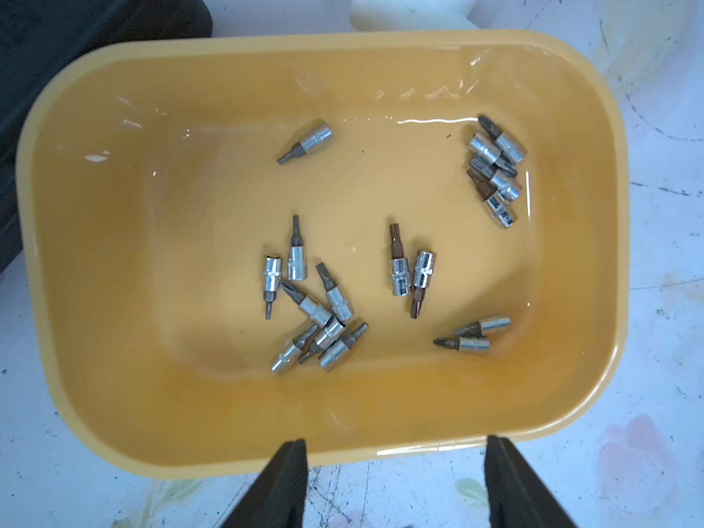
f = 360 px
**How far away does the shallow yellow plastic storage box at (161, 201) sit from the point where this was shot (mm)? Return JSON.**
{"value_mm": 197}

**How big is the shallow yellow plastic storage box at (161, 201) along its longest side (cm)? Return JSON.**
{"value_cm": 24.3}

